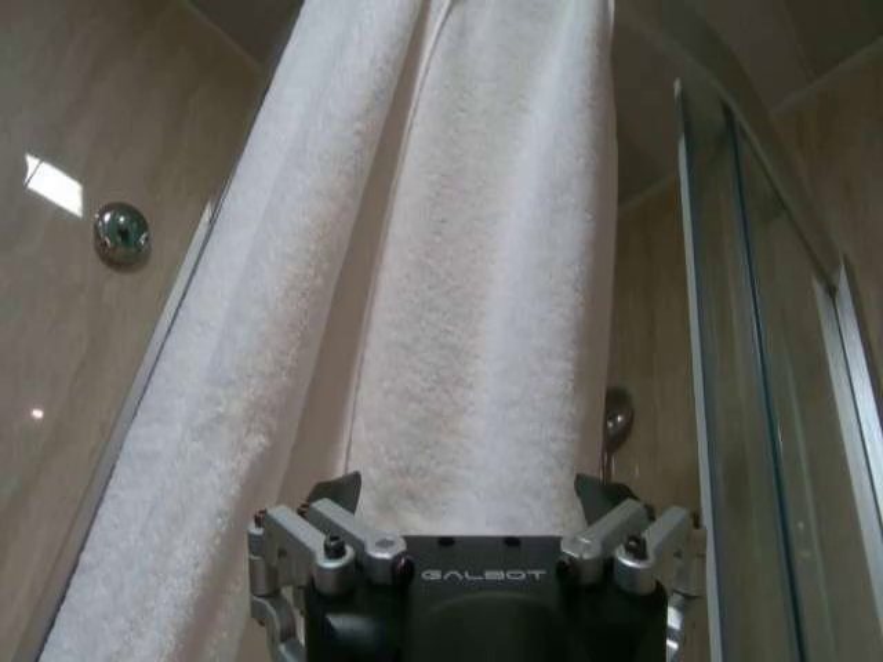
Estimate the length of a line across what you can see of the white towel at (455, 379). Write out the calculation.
Physical size ≈ 32.8 cm
Edges: (194, 278), (599, 436)
Size in pixels = √((599 − 194)² + (436 − 278)²) = 435 px
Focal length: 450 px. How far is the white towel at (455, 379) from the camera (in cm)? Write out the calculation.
Distance = focal length × physical size / size in pixels = 450 × 32.8 / 435 = 33.9 cm
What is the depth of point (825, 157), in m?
0.825
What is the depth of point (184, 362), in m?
0.333
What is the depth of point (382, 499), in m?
0.274
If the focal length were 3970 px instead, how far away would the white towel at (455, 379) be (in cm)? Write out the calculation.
Distance = focal length × physical size / size in pixels = 3970 × 32.8 / 435 = 299.3 cm
